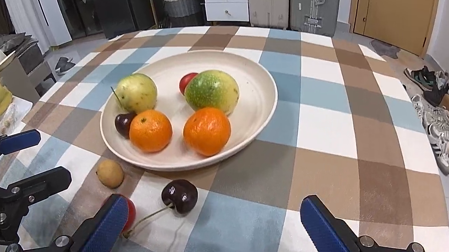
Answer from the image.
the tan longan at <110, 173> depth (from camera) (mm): 198
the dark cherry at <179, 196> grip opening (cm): 3.2
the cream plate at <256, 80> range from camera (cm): 28.8
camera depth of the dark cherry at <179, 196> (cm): 17.6
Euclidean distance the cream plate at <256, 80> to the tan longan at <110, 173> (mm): 225
